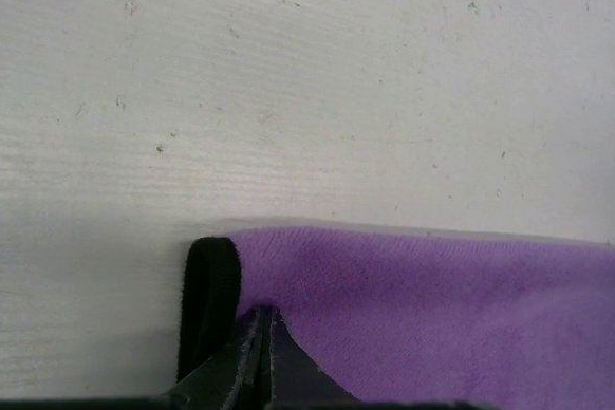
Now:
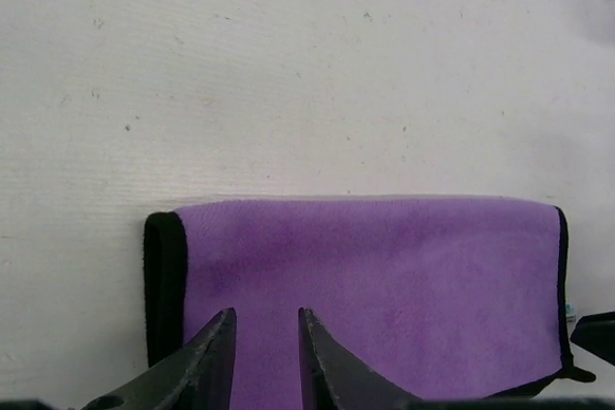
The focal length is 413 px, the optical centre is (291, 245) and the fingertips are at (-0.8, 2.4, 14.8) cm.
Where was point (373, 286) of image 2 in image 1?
[455, 345]
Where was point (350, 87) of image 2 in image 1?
[443, 99]
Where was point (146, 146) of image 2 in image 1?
[182, 172]
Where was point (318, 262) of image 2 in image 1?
[392, 310]
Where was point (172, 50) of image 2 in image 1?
[224, 46]
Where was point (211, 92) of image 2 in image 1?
[270, 103]
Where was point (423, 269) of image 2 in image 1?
[515, 328]
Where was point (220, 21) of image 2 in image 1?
[288, 9]
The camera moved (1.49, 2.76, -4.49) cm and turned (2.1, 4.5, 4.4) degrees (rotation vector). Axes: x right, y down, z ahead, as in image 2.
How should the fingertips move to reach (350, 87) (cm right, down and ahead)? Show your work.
In image 1: (443, 99)
Lens distortion: small
With the camera's turn undone = (443, 99) rotated by (-2.1, -4.5, -4.4) degrees = (395, 110)
Disparity in x = 395 - 350 = 45 px
Pixels from centre = 395 - 291 = 104 px
Depth = (focal length * move right - pixels from centre * move ahead) / disparity = (413 * 1.49 - 104 * (-4.49)) / 45 = (615.37 - (-466.96)) / 45 = 1082.33 / 45 = 24.1 cm
Right of the camera = (x - centre x) * depth / focal length = (350 - 291) * 24.1 / 413 = 3.4 cm
Down from the camera = (y - centre y) * depth / focal length = (87 - 245) * 24.1 / 413 = -9.2 cm
From the fingertips = (right, down, depth) - fingertips = (3.4, -9.2, 24.1) - (-0.8, 2.4, 14.8) = (4.2, -11.6, 9.3) cm
Is that point where the fingertips would close? no
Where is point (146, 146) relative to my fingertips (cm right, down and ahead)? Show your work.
In image 1: (182, 172)
Lens distortion: small
With the camera's turn undone = (182, 172) rotated by (-2.1, -4.5, -4.4) degrees = (142, 196)
Disparity in y = 196 - 146 = 50 px
Pixels from centre = 196 - 245 = -49 px
Depth = (focal length * move down - pixels from centre * move ahead) / disparity = (413 * 2.76 - (-49) * (-4.49)) / 50 = (1139.88 - 220.01) / 50 = 919.87 / 50 = 18.4 cm
Right of the camera = (x - centre x) * depth / focal length = (146 - 291) * 18.4 / 413 = -6.5 cm
Down from the camera = (y - centre y) * depth / focal length = (146 - 245) * 18.4 / 413 = -4.4 cm
From the fingertips = (right, down, depth) - fingertips = (-6.5, -4.4, 18.4) - (-0.8, 2.4, 14.8) = (-5.7, -6.8, 3.6) cm
Is that point where the fingertips would close? no
